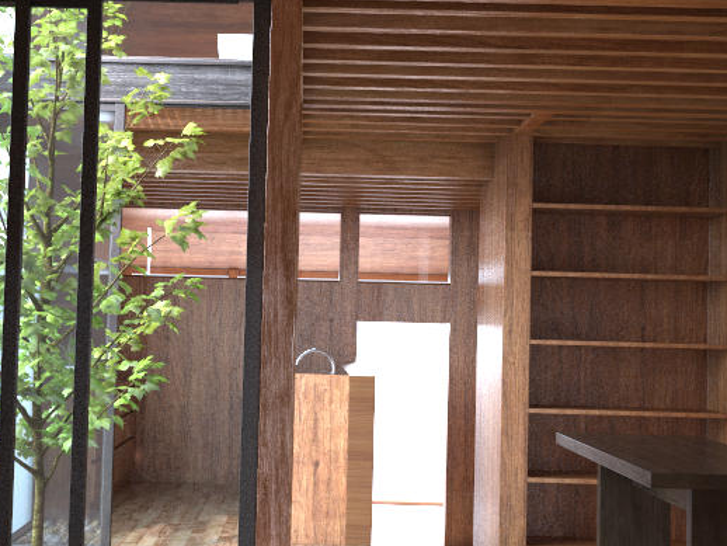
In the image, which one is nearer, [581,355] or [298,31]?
[298,31]

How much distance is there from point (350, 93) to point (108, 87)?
1.20 meters

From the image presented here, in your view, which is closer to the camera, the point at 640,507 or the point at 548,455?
the point at 640,507

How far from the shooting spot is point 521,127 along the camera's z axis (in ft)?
22.0

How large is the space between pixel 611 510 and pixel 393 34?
2.61 meters

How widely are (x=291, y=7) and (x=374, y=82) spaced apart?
5.48 feet

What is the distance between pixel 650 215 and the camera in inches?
287

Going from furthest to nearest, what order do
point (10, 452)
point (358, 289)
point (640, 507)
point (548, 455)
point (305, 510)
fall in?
point (358, 289), point (548, 455), point (305, 510), point (640, 507), point (10, 452)

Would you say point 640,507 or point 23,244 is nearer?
point 23,244

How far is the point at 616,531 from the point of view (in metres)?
6.02

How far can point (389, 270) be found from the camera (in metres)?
9.50

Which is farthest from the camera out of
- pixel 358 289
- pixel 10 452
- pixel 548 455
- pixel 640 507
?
pixel 358 289

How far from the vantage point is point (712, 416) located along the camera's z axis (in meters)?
6.97

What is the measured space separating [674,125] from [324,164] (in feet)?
6.54

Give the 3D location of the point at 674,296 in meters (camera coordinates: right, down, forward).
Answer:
(1.81, 0.14, 7.38)

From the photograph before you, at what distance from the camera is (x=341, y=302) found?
9402 millimetres

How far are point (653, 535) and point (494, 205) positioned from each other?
2.19 meters

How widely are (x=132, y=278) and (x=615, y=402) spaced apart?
12.6ft

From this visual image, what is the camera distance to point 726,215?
7126mm

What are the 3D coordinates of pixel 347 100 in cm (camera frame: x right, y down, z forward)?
(-8, -85, 612)

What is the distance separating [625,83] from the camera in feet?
18.0

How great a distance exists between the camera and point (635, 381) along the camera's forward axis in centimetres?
735

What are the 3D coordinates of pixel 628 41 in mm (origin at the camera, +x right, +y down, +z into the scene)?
(1018, -894, 4862)
